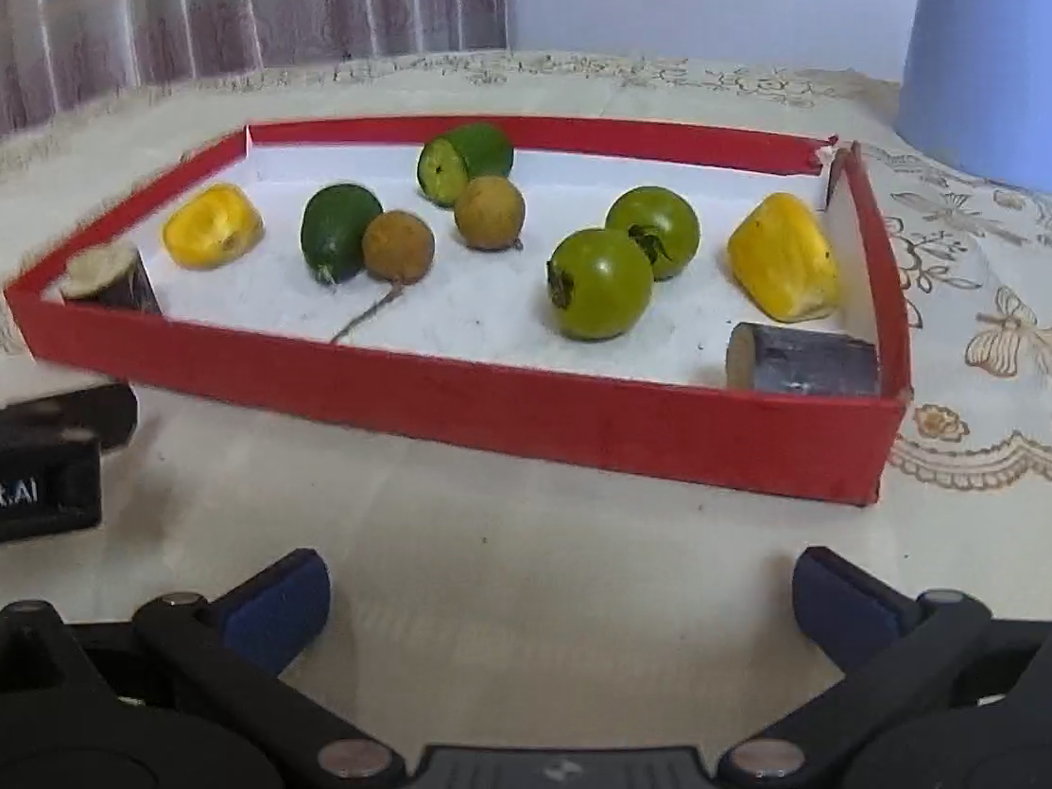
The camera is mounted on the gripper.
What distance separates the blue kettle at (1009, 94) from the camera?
34.2 cm
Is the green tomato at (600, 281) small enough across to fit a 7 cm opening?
Yes
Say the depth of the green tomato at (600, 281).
21.3 cm
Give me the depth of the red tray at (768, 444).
16.1 cm
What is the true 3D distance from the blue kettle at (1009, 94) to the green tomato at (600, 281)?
32.8 cm
